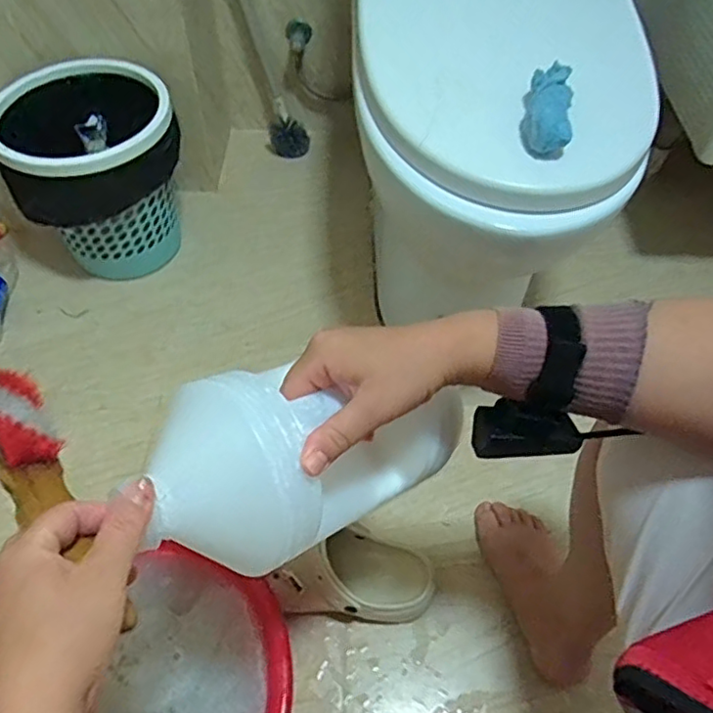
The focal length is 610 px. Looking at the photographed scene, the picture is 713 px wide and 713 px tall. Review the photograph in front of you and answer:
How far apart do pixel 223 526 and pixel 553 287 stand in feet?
2.794

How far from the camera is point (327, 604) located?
2.352 feet

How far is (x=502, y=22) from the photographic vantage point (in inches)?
33.24

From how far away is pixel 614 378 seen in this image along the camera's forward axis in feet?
1.220

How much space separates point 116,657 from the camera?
0.654 metres

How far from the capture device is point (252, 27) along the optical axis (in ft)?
3.750

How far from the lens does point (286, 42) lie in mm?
1164

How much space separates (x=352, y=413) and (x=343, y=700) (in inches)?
19.60

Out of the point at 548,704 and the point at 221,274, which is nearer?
the point at 548,704

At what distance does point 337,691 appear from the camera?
71.3cm

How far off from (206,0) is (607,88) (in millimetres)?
712

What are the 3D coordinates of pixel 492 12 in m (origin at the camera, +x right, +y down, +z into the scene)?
(0.186, -0.472, 0.841)

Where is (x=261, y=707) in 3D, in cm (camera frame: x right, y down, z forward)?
(-9.8, 36.1, 62.4)

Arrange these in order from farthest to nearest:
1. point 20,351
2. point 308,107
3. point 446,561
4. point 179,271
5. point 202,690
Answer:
point 308,107 → point 179,271 → point 20,351 → point 446,561 → point 202,690

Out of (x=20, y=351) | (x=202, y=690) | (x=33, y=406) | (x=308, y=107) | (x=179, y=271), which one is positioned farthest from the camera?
(x=308, y=107)

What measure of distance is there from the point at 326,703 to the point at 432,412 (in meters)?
0.445

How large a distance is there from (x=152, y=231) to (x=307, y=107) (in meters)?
0.449

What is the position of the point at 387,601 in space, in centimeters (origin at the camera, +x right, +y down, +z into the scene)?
(3.7, 29.0, 72.0)

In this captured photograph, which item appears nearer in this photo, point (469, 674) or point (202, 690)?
point (202, 690)

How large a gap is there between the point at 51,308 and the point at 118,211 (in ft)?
0.693

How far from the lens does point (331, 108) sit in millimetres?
1248

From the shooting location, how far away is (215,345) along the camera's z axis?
994mm

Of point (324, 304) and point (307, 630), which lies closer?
point (307, 630)
